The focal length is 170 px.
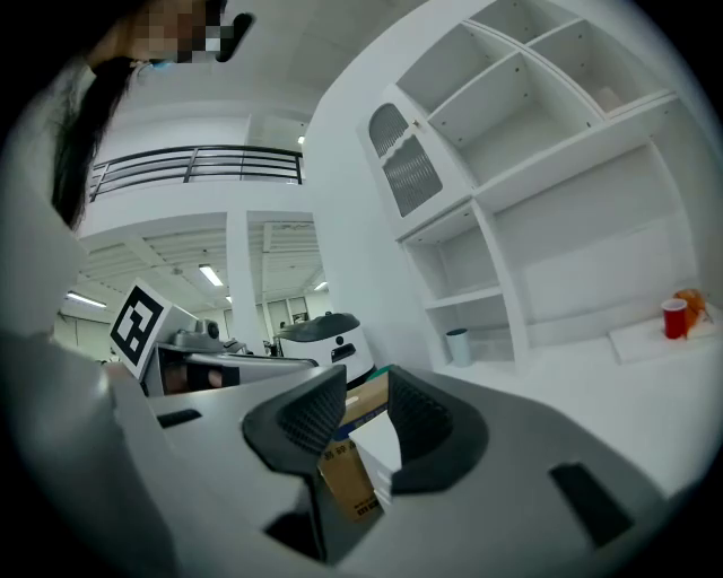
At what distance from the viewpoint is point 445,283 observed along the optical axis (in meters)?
0.672

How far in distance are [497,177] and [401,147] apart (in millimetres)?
353

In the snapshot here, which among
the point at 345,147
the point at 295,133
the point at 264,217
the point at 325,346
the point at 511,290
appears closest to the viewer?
the point at 511,290

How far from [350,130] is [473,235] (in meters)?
1.329

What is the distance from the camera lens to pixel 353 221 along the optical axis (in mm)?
1267

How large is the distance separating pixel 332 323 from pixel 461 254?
77.1 cm

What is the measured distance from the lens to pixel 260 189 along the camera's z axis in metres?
1.683

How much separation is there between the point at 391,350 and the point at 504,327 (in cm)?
69.5

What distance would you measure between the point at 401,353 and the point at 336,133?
6.515 feet

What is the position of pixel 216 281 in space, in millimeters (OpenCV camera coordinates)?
(-3048, -89, 2880)

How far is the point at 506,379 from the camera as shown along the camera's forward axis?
344mm

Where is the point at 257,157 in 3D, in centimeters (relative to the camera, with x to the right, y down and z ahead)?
(-155.5, -186.9, 188.9)

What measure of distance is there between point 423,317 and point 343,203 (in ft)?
3.870

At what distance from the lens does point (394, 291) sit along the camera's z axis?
0.988 metres

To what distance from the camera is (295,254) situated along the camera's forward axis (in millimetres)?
3494

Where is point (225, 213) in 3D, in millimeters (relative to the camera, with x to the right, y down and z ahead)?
(-1474, -767, 1442)

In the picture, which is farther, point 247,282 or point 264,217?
point 264,217

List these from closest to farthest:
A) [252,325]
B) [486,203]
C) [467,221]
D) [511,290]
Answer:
1. [511,290]
2. [486,203]
3. [467,221]
4. [252,325]

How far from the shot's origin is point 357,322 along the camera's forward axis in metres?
1.138

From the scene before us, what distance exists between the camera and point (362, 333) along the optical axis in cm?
111.6

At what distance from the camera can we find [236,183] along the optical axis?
153.0 centimetres

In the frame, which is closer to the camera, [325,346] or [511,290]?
[511,290]

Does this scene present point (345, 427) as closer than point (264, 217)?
Yes
